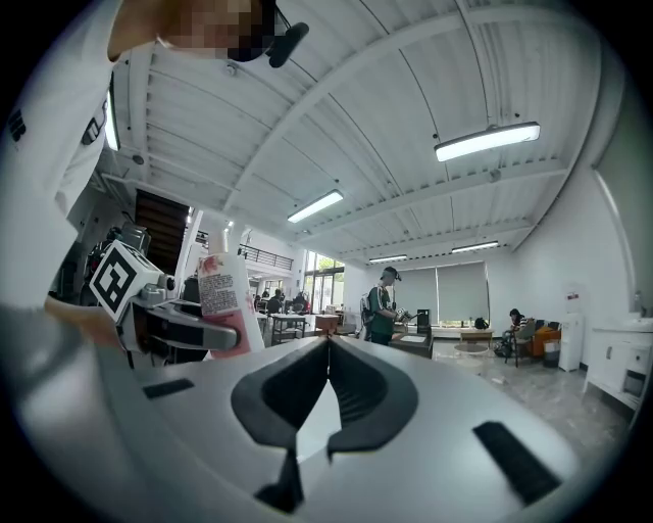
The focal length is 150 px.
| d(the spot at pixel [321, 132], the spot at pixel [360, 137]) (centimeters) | 44.1 |
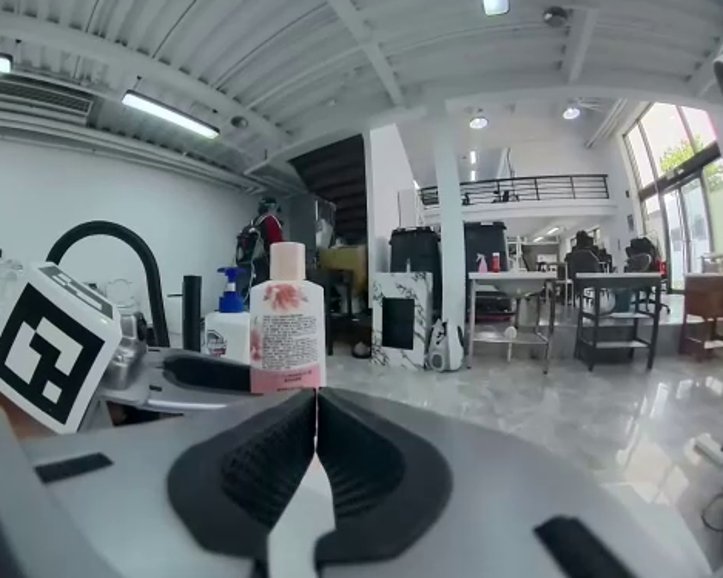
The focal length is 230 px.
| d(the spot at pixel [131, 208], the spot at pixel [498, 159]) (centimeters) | 1064.0 |
